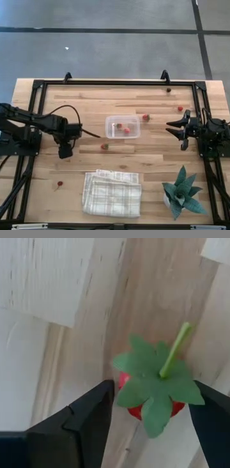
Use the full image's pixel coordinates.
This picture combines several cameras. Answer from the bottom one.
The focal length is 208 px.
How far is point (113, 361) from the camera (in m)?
0.103
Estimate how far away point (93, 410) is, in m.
0.071
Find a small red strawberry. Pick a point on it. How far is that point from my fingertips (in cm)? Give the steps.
Where the fingertips would meet: pixel (154, 391), depth: about 11.0 cm
Small red strawberry: pixel (152, 391), depth: about 8.7 cm
Ahead = object depth - fingertip depth = 8.7 - 11.0 = -2.3 cm
Right of the fingertips: about -0.3 cm
Down from the fingertips: about -0.4 cm
Distance = sqrt(ahead^2 + right^2 + down^2) = sqrt((-2.3)^2 + (-0.3)^2 + (-0.4)^2) = 2.4 cm
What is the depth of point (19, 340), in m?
0.098
